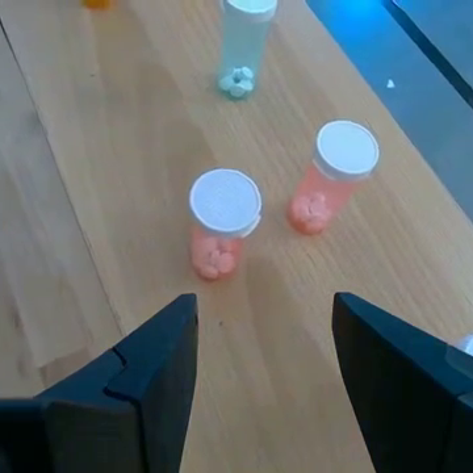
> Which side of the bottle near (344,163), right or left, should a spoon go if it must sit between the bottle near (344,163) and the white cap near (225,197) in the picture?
Left
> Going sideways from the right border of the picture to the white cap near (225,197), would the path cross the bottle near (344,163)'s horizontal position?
Yes
